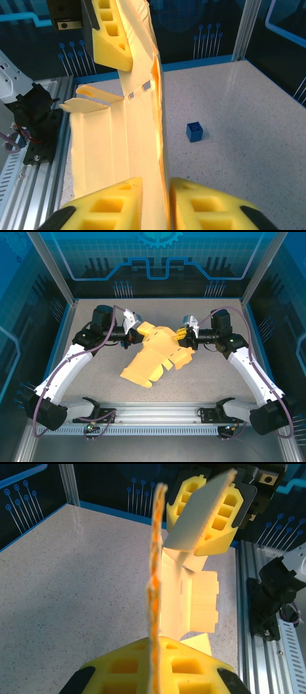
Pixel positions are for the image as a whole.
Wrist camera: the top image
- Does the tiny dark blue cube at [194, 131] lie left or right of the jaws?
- Right, no doubt.
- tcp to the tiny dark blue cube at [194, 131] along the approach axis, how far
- Roughly 33.2 cm.
